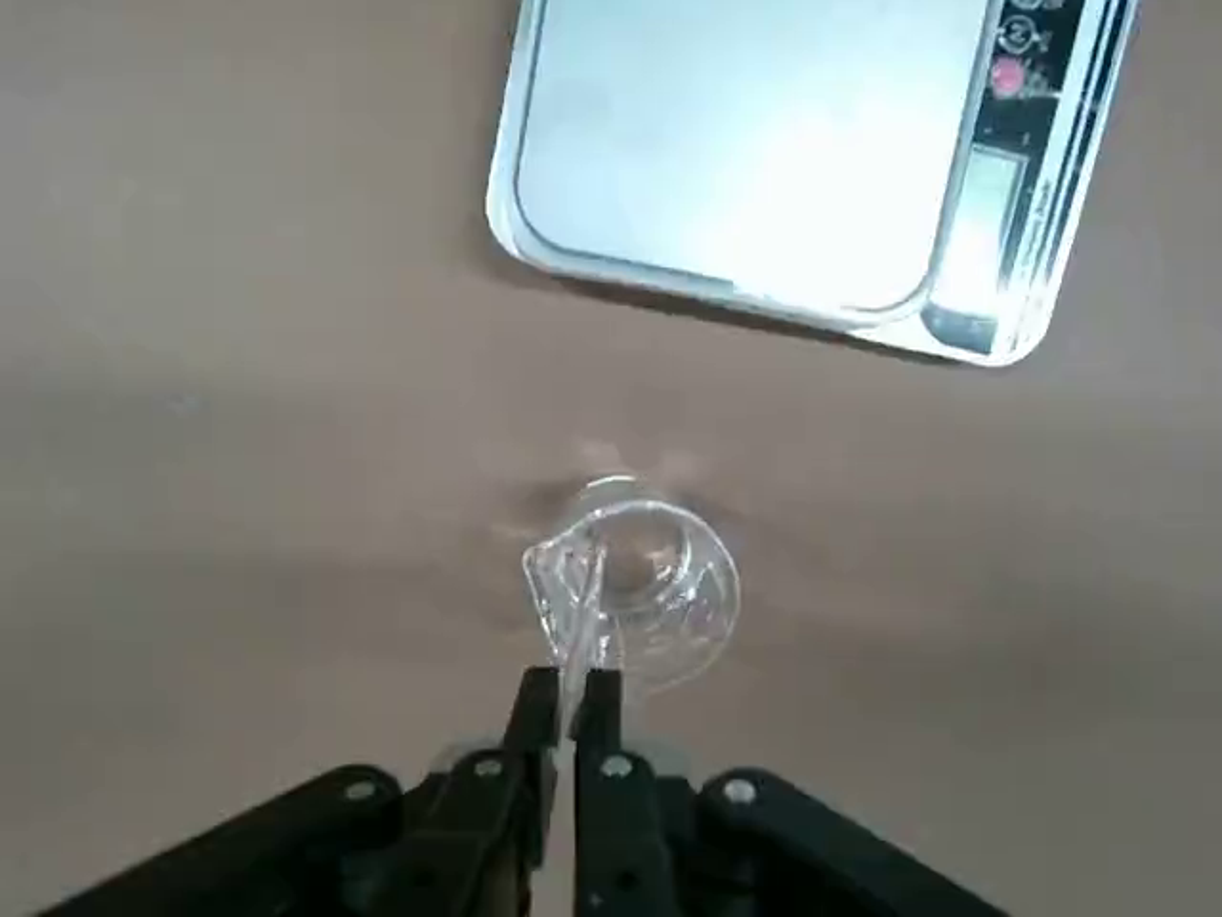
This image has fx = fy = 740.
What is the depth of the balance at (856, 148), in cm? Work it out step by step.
Real size: about 20.2 cm
Endpoints: (506, 86), (1087, 189)
Size in the image = sqrt((1087 - 506)^2 + (189 - 86)^2) = 590 px
Distance from the camera = focal length * real size / size in the image = 740 * 20.2 / 590 = 25.3 cm
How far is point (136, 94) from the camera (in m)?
0.253
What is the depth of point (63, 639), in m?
0.279
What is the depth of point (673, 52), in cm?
22.9
